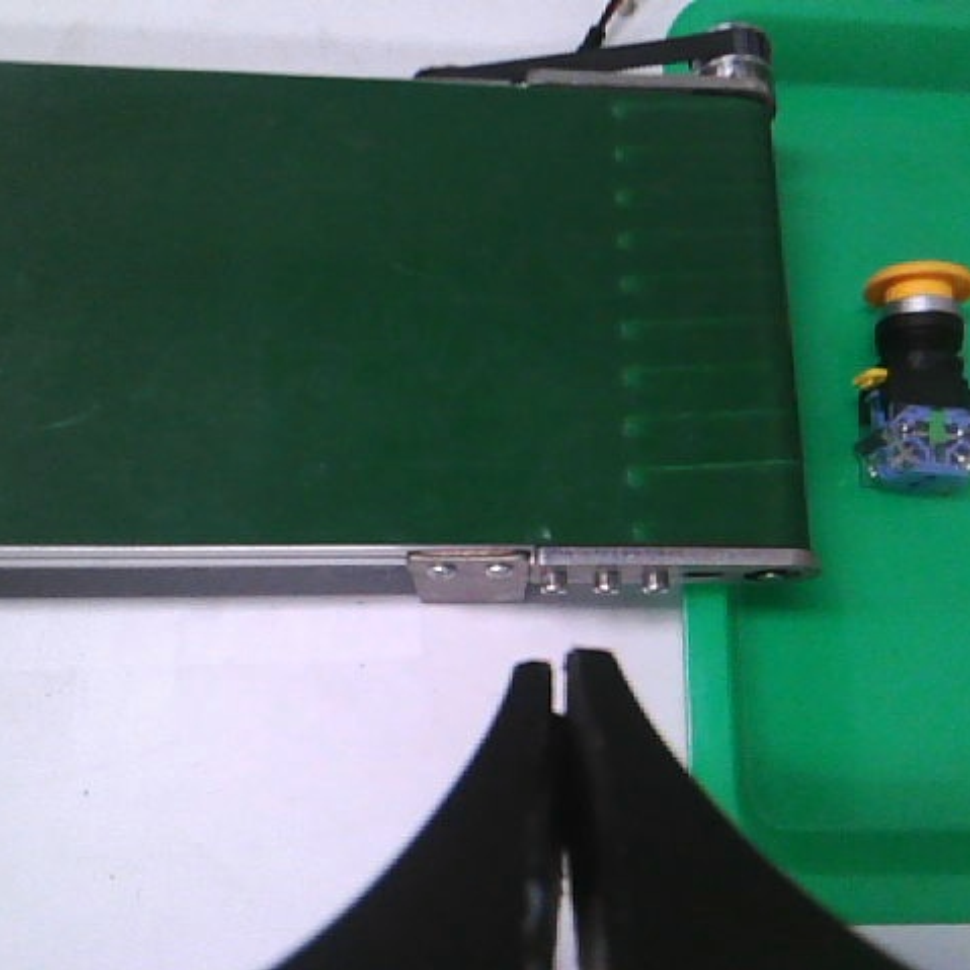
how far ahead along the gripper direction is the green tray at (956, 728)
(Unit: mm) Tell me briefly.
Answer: Approximately 176 millimetres.
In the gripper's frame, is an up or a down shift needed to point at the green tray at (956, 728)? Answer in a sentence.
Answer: Go down.
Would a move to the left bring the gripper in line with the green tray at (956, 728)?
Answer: no
